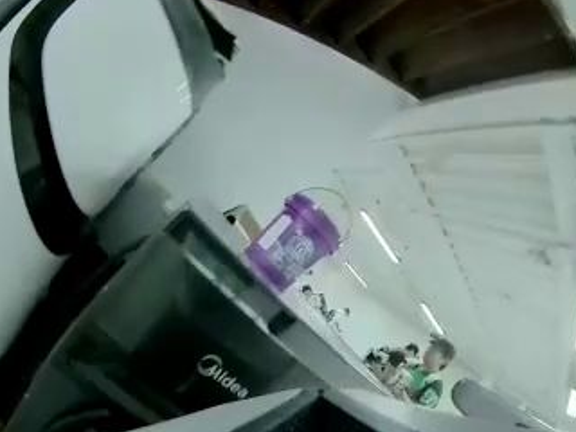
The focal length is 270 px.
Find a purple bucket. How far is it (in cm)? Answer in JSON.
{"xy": [299, 236], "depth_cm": 56.0}
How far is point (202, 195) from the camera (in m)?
1.57
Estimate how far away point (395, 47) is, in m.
1.39
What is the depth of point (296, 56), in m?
1.48
